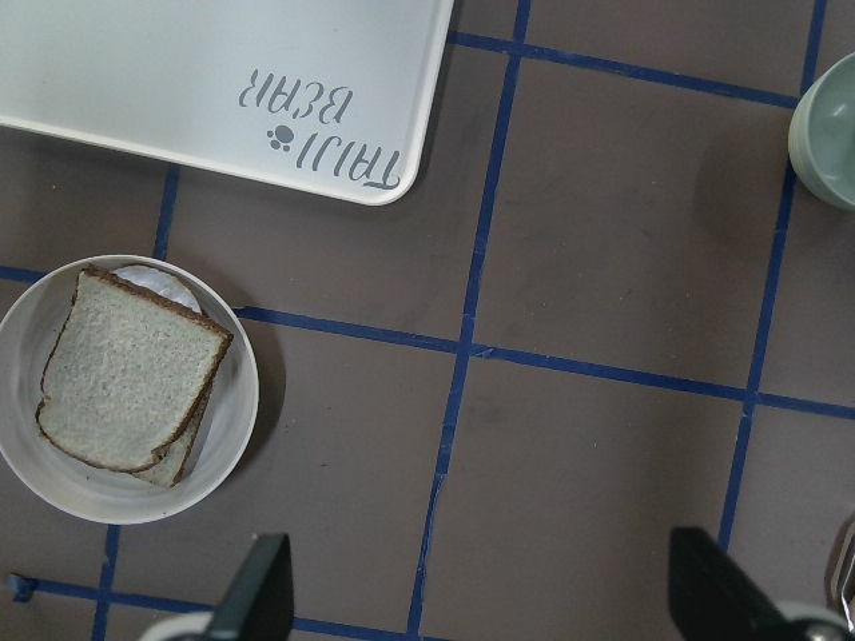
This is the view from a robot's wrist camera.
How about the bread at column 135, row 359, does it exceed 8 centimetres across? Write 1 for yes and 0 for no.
1
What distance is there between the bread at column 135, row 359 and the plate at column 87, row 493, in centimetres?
12.2 centimetres
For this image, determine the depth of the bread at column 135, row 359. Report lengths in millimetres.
439 millimetres
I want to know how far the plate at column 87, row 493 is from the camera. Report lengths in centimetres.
47.4 centimetres
